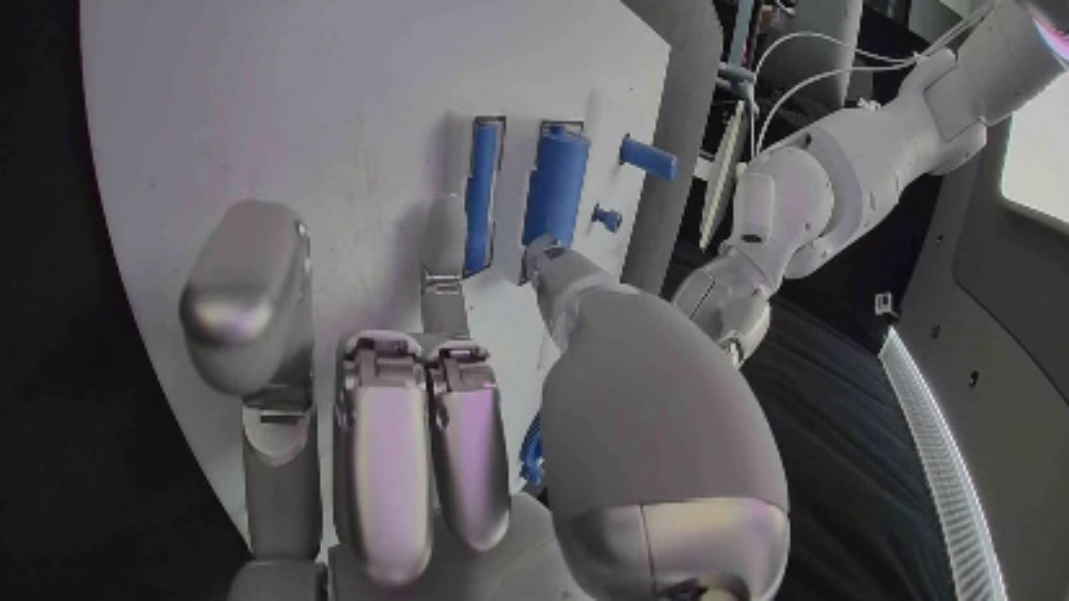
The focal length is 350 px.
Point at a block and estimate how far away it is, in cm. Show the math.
Location: (556, 168)
Edge pixels: (529, 182), (583, 191)
Span in the image = sqrt((583 - 529)**2 + (191 - 182)**2) = 55 px
Physical span ~ 2.6 cm
Distance from the camera = focal length * physical span / span in the image = 350 * 2.6 / 55 = 16.5 cm
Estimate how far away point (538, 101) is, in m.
0.165
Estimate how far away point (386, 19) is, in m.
0.093
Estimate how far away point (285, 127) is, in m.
0.082
